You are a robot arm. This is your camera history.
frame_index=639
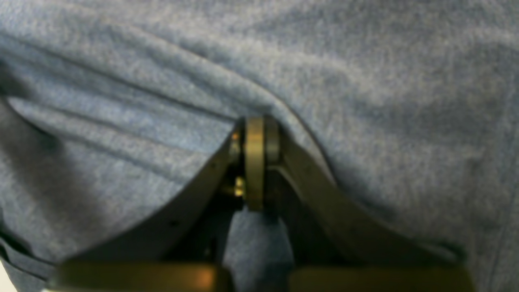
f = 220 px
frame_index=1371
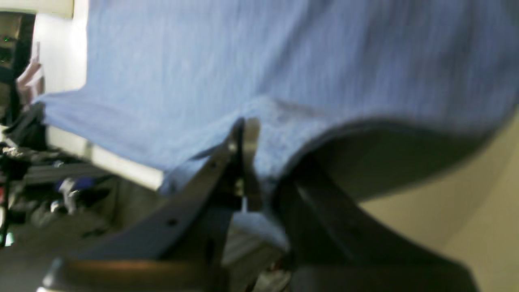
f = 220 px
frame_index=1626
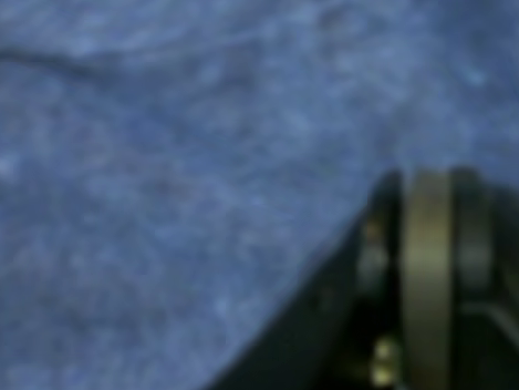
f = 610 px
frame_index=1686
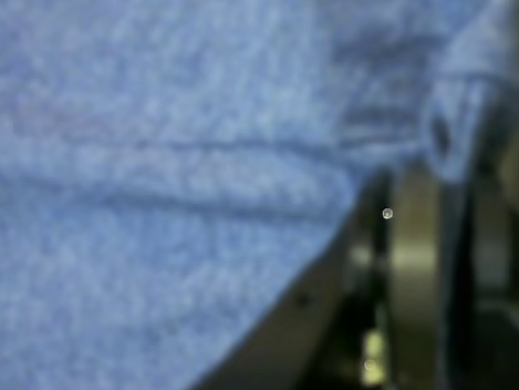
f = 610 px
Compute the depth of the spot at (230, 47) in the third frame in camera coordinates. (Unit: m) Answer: 0.145 m.
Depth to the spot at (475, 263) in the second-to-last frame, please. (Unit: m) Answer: 0.083 m.
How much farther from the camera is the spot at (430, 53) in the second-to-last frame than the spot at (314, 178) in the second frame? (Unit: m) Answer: 0.050 m.
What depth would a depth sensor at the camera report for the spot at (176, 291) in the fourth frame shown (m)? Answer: 0.144 m.
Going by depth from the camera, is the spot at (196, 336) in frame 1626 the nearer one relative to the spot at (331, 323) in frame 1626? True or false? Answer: False.
